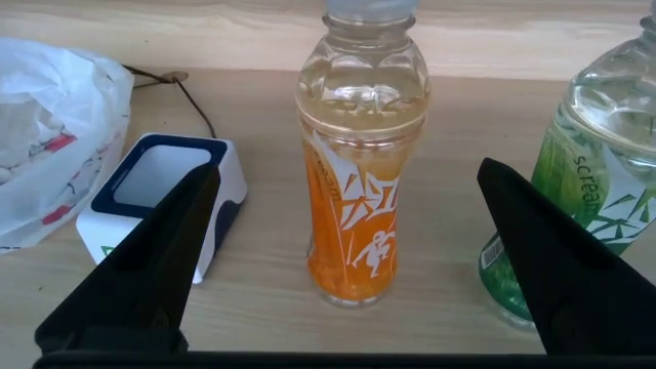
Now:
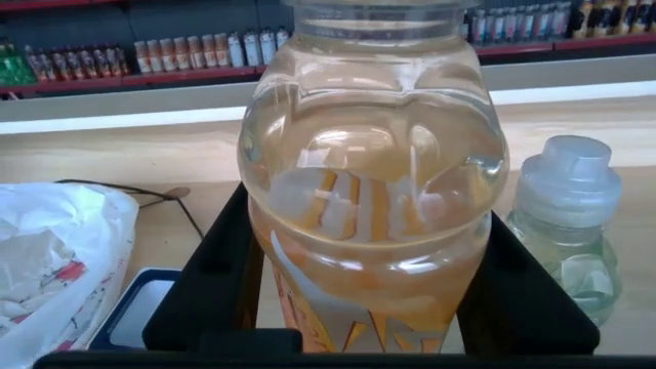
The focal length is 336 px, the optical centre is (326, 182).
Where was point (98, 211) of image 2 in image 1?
[88, 80]
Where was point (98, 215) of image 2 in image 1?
[88, 84]
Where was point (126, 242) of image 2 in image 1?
[121, 116]
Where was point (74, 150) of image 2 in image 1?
[52, 15]
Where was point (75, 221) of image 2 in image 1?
[61, 91]
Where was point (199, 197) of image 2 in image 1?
[198, 82]
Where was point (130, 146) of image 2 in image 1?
[119, 16]
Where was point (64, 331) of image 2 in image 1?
[60, 195]
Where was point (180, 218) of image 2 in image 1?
[180, 101]
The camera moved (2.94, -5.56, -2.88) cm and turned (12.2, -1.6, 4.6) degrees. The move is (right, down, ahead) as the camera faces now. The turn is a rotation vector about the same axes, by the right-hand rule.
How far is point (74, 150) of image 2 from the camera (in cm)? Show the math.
Same point in image 1: (52, 15)
Lens distortion: small
Corrected for the turn = (52, 15) rotated by (-12.2, 1.6, -4.6) degrees = (77, 119)
Shift in y = 119 - 150 = -31 px
Pixels from centre = 119 - 182 = -63 px
Depth = (focal length × move down - pixels from centre × move ahead) / shift = (336 × (-5.56) - (-63) × (-2.88)) / (-31) = (-1868.16 - 181.44) / (-31) = -2049.6 / (-31) = 66.1 cm
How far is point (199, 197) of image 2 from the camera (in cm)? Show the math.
Same point in image 1: (198, 82)
Lens distortion: small
Corrected for the turn = (198, 82) rotated by (-12.2, 1.6, -4.6) degrees = (209, 166)
Shift in y = 166 - 197 = -31 px
Pixels from centre = 166 - 182 = -16 px
Depth = (focal length × move down - pixels from centre × move ahead) / shift = (336 × (-5.56) - (-16) × (-2.88)) / (-31) = (-1868.16 - 46.08) / (-31) = -1914.24 / (-31) = 61.7 cm
